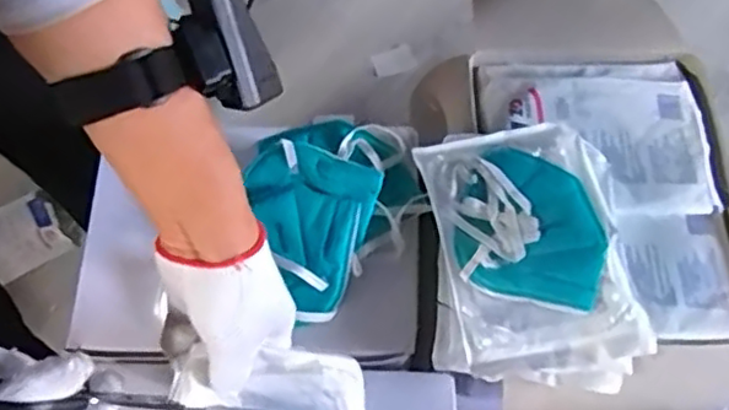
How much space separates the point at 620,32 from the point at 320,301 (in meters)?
0.361

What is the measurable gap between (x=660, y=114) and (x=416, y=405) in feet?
1.036

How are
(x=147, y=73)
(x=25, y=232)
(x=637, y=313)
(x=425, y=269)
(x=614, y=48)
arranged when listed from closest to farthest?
(x=147, y=73)
(x=637, y=313)
(x=425, y=269)
(x=614, y=48)
(x=25, y=232)

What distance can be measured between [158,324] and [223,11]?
0.931 ft

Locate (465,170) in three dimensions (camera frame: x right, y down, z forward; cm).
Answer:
(7.8, -2.7, 56.4)

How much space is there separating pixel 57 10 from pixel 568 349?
0.373 m

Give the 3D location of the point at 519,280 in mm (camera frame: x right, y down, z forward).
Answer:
(108, 53, 513)

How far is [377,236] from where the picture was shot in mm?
571

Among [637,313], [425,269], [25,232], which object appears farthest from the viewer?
[25,232]

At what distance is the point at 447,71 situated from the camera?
651mm

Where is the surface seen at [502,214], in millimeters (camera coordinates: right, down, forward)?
(102, 7, 543)

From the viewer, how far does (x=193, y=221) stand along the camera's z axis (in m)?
0.395

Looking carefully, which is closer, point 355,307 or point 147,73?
point 147,73

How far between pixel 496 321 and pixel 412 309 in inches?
2.69

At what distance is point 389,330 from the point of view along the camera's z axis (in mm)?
544

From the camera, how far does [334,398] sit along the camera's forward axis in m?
0.468

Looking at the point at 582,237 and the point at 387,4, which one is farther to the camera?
the point at 387,4

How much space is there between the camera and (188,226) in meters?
0.397

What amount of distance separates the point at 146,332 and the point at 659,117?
0.448 metres

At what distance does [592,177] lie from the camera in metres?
0.558

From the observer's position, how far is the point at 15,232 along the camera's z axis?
118.5 cm

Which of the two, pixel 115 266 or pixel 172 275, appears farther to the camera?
pixel 115 266

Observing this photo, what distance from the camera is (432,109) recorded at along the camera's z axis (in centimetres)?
65.2
